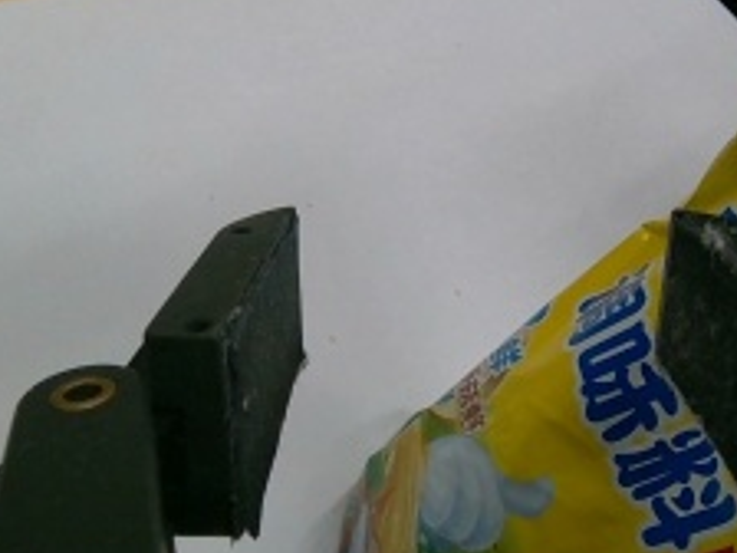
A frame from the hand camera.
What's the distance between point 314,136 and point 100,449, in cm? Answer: Approx. 26cm
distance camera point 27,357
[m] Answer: Approx. 0.22m
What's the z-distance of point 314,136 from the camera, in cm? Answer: Approx. 31cm
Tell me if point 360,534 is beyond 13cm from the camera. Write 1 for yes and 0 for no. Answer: 1
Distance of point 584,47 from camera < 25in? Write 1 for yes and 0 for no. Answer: 1
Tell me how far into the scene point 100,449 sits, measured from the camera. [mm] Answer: Approx. 65mm
